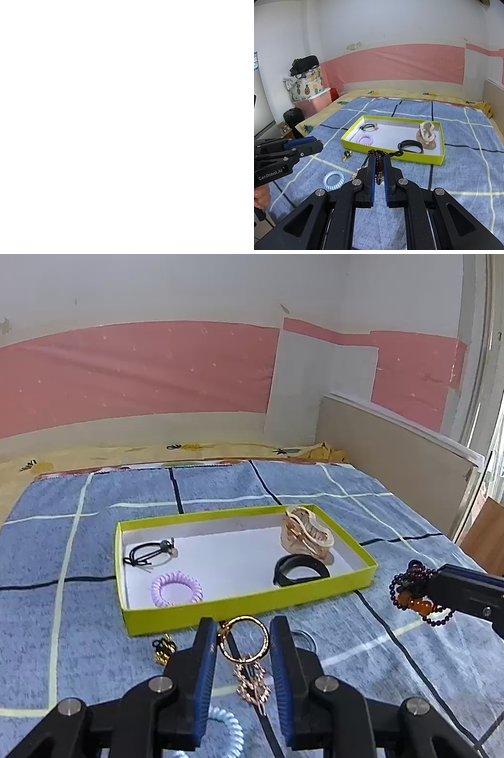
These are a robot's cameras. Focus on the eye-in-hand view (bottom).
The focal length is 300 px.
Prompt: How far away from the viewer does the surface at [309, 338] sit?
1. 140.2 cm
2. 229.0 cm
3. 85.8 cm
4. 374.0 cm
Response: 1. 140.2 cm

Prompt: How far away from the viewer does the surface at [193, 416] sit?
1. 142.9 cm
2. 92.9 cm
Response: 1. 142.9 cm

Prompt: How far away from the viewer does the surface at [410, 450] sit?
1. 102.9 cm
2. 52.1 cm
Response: 1. 102.9 cm

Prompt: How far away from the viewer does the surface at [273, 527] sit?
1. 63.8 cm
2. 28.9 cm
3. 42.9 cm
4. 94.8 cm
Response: 3. 42.9 cm

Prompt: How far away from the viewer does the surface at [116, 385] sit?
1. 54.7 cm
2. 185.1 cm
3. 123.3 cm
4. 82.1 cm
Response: 3. 123.3 cm

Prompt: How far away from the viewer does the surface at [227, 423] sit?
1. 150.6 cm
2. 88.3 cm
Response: 1. 150.6 cm

